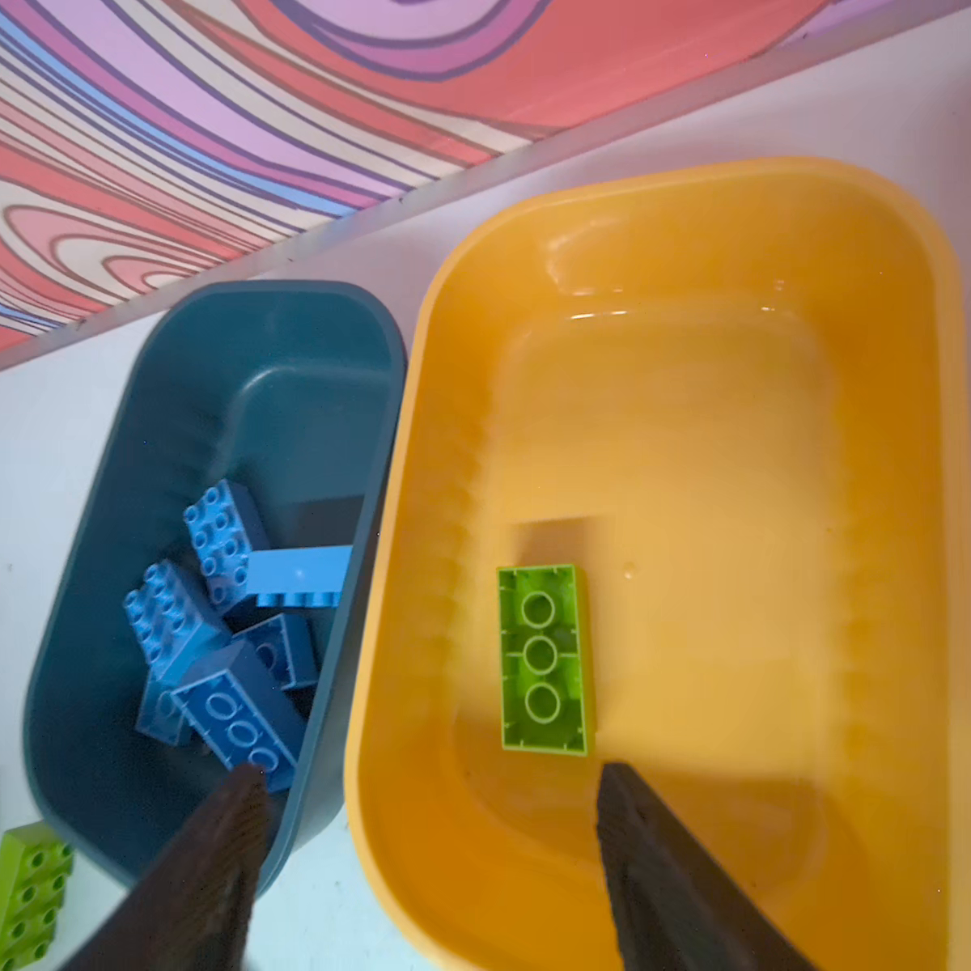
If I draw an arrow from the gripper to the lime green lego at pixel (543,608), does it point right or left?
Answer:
right
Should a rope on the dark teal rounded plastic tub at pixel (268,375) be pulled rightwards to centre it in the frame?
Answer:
yes
